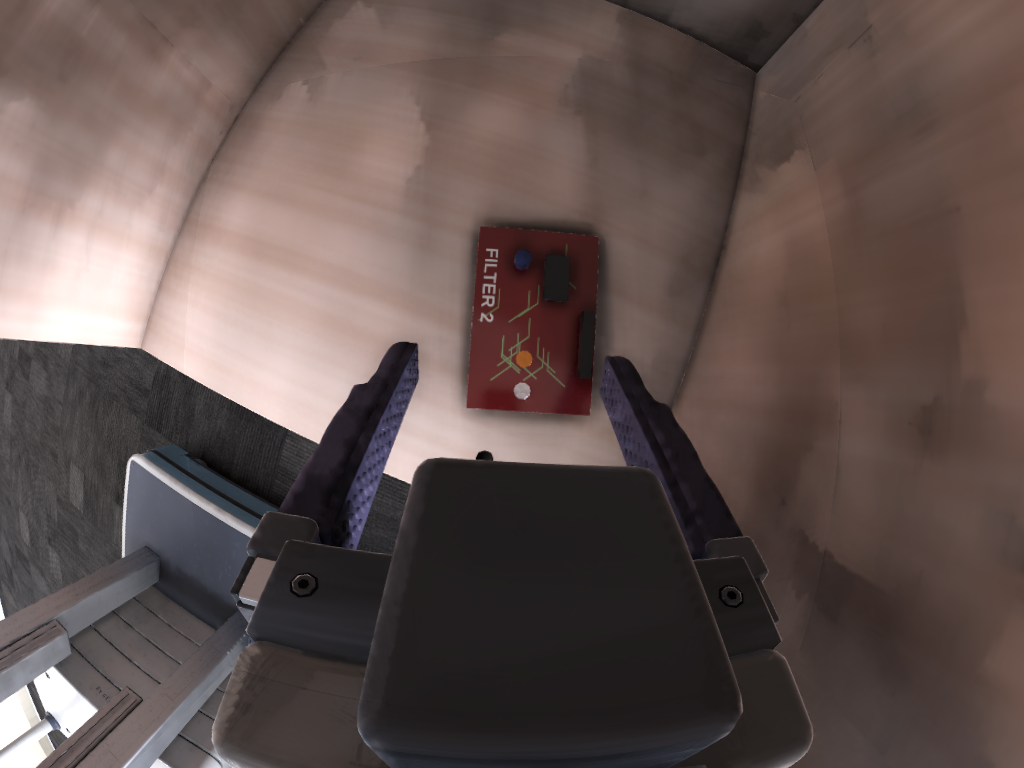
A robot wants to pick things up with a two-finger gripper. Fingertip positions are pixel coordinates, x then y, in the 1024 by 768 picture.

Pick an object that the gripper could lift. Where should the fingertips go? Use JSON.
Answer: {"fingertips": [[449, 313], [613, 327]]}

